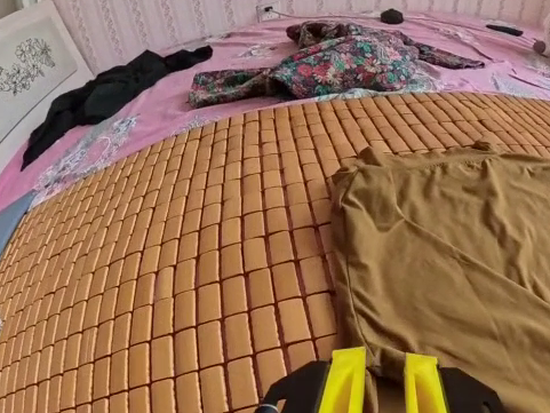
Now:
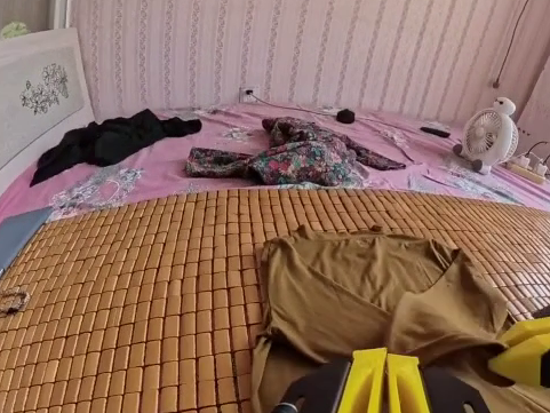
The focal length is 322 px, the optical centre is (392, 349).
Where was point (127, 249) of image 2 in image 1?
[107, 228]
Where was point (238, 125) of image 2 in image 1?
[258, 42]
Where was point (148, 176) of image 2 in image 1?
[143, 121]
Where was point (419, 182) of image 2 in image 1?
[507, 83]
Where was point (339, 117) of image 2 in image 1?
[383, 18]
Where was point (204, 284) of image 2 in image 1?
[207, 270]
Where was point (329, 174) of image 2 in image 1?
[387, 75]
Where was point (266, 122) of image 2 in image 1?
[292, 30]
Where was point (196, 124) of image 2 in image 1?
[205, 51]
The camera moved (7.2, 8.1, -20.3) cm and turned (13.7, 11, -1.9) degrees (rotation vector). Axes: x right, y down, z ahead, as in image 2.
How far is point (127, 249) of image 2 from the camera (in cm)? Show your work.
In image 1: (107, 228)
Lens distortion: too large to triangulate
Estimated depth: about 45.7 cm
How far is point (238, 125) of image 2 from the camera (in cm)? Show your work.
In image 1: (258, 42)
Lens distortion: too large to triangulate
Estimated depth: about 99.5 cm
